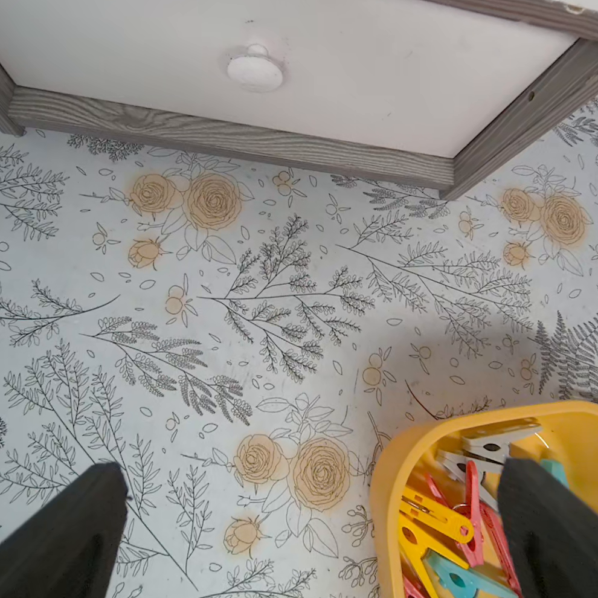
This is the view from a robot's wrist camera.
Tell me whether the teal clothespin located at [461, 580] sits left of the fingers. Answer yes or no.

No.

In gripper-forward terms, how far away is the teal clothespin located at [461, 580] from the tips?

72 mm.

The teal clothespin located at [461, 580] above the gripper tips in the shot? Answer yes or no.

No.

